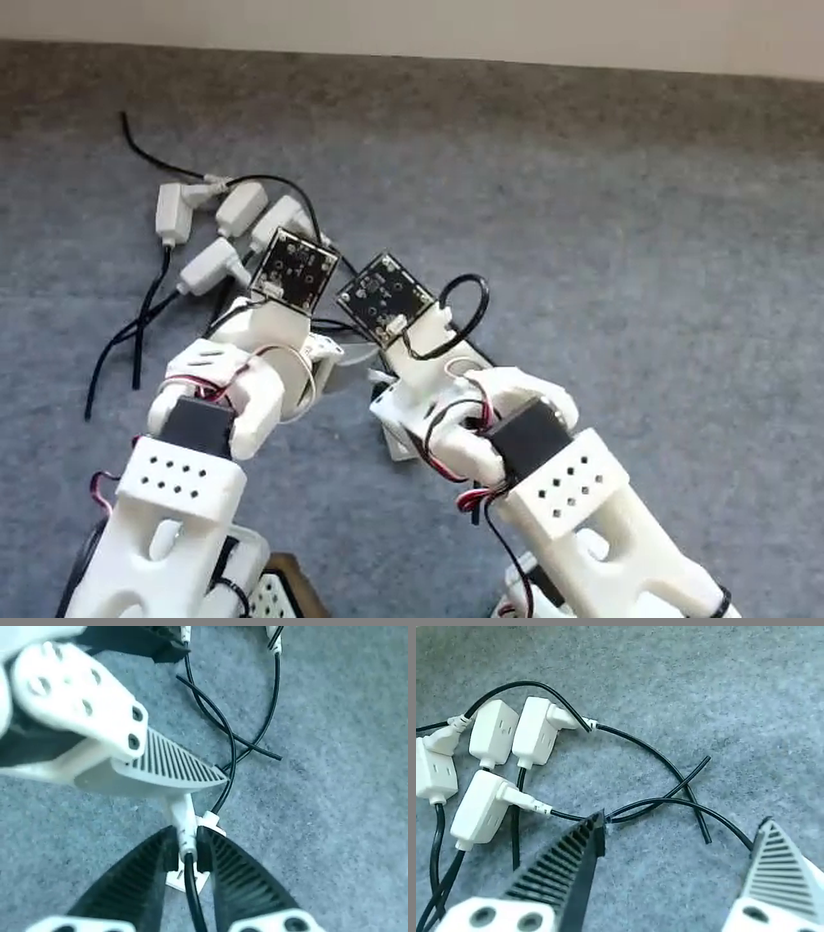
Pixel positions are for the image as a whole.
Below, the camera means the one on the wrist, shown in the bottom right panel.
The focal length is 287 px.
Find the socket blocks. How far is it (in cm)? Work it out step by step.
Position in the image: (492, 732)
Endpoints: (484, 766), (501, 700)
Size in the image = sqrt((501 - 484)^2 + (766 - 700)^2) = 68 px
Physical size ≈ 5.2 cm
Depth = focal length * physical size / size in the image = 287 * 5.2 / 68 = 21.9 cm
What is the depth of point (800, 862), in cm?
9.0
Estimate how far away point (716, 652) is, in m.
0.218
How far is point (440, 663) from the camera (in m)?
0.259
